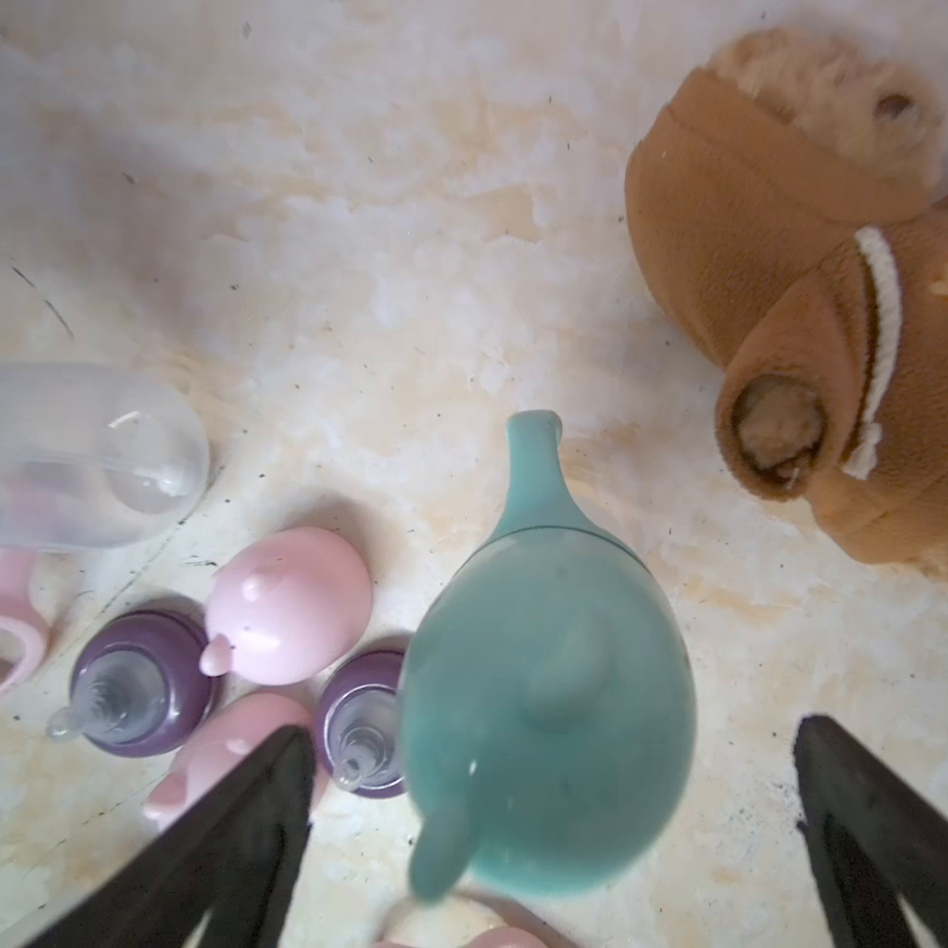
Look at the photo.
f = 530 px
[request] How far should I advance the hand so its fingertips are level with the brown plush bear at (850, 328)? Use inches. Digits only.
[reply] 5
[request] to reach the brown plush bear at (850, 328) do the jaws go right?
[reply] Yes.
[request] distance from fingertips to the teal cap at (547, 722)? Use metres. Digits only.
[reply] 0.01
